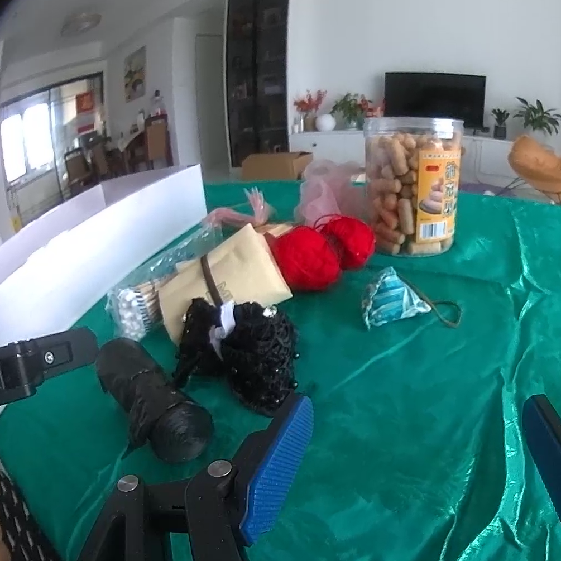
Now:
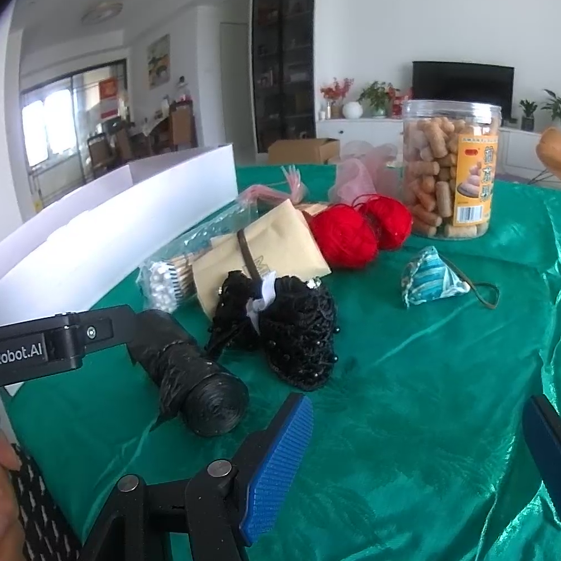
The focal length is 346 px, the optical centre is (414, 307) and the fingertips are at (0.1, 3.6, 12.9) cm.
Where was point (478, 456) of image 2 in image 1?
[437, 478]
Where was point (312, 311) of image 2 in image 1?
[270, 339]
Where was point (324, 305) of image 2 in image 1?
[281, 333]
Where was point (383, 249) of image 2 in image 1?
[347, 269]
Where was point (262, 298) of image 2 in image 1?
[222, 327]
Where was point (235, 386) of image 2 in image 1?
[199, 414]
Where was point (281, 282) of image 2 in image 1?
[242, 309]
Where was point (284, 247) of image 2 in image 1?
[246, 271]
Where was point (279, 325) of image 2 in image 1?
[239, 352]
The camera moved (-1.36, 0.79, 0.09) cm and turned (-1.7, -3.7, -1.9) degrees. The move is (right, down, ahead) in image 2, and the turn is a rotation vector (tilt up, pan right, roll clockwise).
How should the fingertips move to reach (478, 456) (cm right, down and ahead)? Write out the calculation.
Match in image 1: (437, 478)
Lens distortion: too large to triangulate
Depth by eye ≈ 16.9 cm
Right of the camera ≈ 3.4 cm
Down from the camera ≈ 7.9 cm
Offset = (right, down, depth) - fingertips = (3.4, 7.9, 16.9) - (0.1, 3.6, 12.9) = (3.3, 4.3, 4.0) cm
Is that point where the fingertips would close? no
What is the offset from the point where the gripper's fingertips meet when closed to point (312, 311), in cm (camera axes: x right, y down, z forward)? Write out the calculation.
Match in image 1: (270, 339)
Lens distortion: too large to triangulate
Depth by eye ≈ 18.4 cm
Right of the camera ≈ -5.6 cm
Down from the camera ≈ 0.2 cm
Offset = (right, down, depth) - fingertips = (-5.6, 0.2, 18.4) - (0.1, 3.6, 12.9) = (-5.7, -3.4, 5.5) cm
Is that point where the fingertips would close? no
